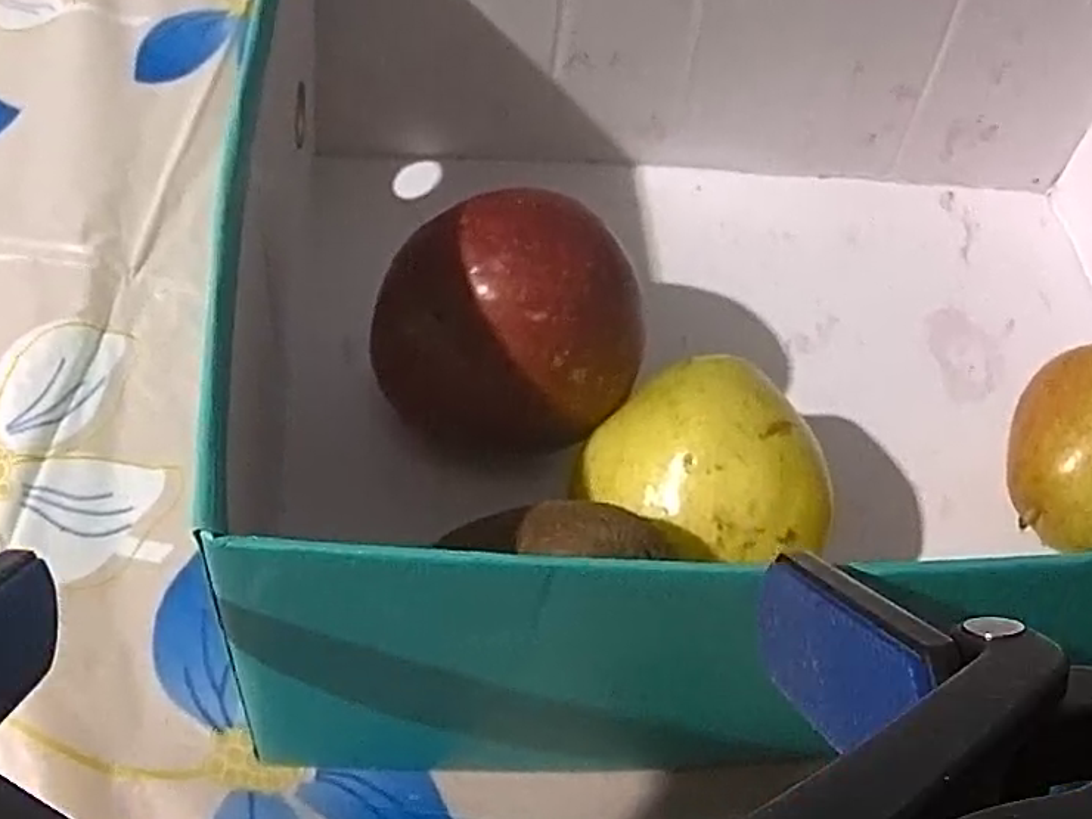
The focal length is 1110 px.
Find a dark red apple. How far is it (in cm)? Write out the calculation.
Location: (511, 328)
Edge pixels: (372, 320), (641, 320)
Size in the image = 641 - 372 = 269 px
Real size ≈ 6.3 cm
Distance from the camera = focal length · real size / size in the image = 1110 · 6.3 / 269 = 26.0 cm
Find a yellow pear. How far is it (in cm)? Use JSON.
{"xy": [707, 449], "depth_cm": 22.5}
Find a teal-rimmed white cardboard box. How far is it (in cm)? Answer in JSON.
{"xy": [887, 155], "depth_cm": 35.9}
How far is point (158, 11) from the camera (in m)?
0.417
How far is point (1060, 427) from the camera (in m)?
0.239
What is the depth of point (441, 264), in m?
0.252
